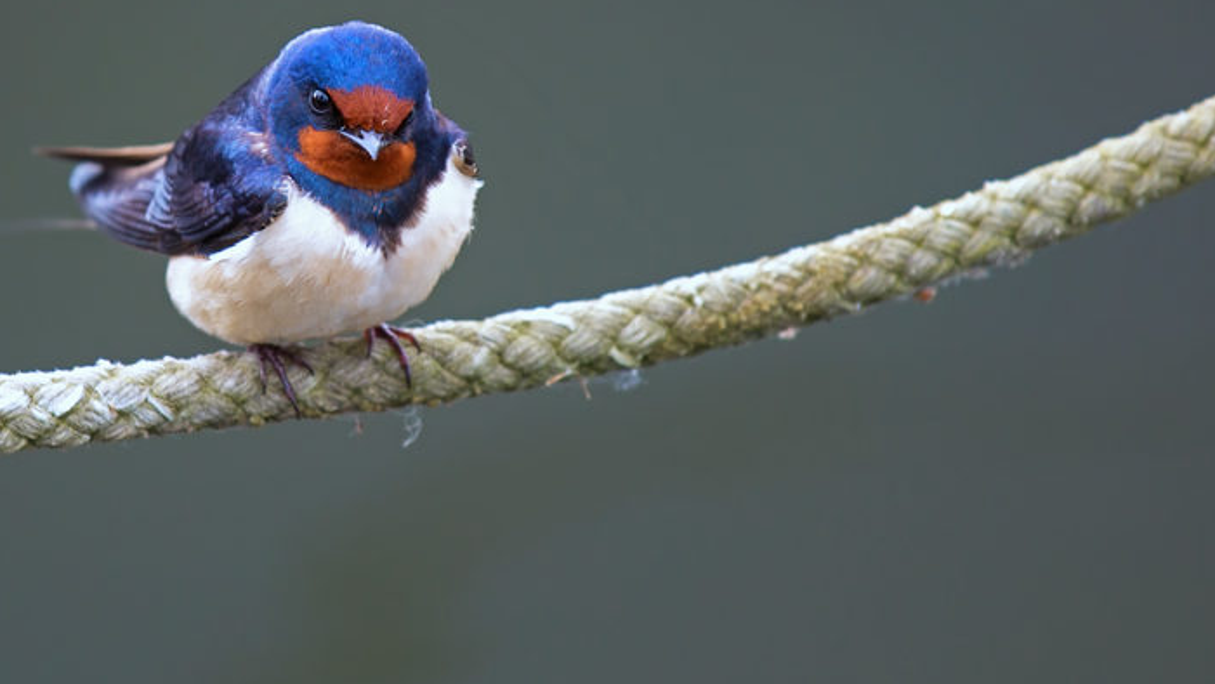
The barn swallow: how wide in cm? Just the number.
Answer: 6.4
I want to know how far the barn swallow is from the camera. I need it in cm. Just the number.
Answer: 36.3
